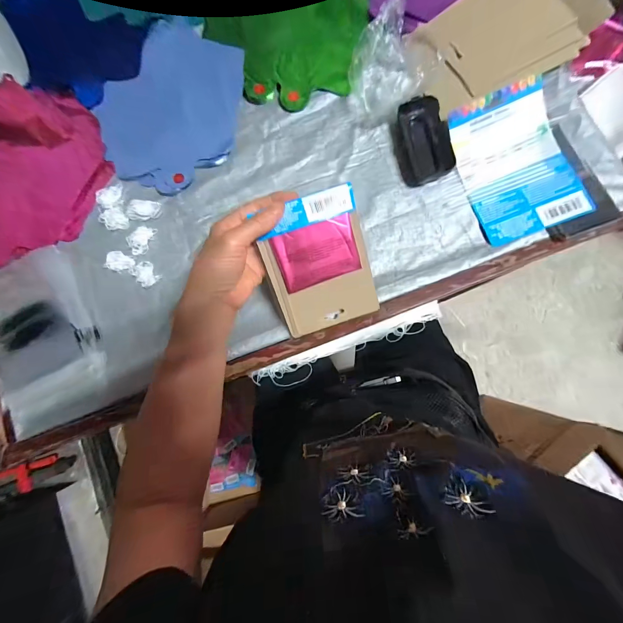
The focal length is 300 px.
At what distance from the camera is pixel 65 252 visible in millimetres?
415

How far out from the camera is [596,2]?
354 mm

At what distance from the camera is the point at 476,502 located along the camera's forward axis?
0.668 feet

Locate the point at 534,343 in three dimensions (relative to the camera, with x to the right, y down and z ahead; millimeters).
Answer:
(772, 111, 1024)

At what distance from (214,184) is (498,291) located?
1003 millimetres

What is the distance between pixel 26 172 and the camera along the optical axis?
1.436 feet

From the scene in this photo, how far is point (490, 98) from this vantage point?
360 millimetres

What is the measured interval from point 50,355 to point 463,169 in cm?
59.9

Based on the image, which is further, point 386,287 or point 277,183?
point 277,183

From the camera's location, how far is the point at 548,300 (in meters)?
1.023

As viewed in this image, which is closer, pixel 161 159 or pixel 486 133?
pixel 486 133

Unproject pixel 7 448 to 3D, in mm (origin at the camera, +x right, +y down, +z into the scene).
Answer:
(-383, 173, 372)

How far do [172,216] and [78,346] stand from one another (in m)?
0.214

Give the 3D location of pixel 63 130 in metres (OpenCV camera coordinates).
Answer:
(-0.372, -0.272, 0.444)

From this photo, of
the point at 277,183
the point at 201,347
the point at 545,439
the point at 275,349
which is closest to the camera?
the point at 201,347

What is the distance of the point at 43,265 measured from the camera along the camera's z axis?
410 mm

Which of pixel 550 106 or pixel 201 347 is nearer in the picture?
pixel 201 347

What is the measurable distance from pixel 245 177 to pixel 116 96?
0.247 m

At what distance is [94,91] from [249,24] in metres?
0.253

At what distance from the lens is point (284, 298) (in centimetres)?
34.9

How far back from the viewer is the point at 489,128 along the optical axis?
376mm

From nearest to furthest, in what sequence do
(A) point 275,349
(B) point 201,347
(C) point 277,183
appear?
1. (B) point 201,347
2. (A) point 275,349
3. (C) point 277,183

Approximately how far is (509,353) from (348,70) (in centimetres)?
100.7
